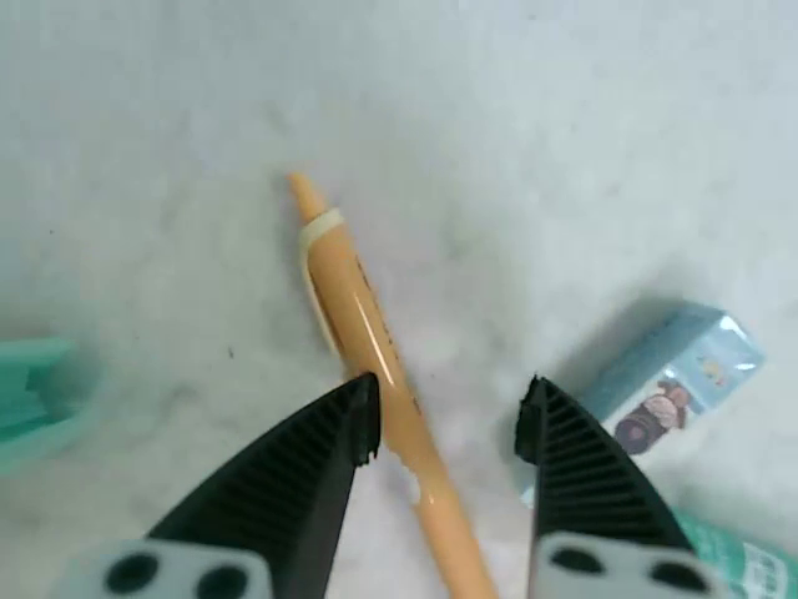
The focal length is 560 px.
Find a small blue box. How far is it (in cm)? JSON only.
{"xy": [686, 367], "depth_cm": 11.9}
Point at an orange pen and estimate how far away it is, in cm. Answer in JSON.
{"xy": [347, 311], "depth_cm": 13.1}
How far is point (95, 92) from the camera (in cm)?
13.4
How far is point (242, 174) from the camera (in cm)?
13.8
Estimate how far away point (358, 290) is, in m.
0.13
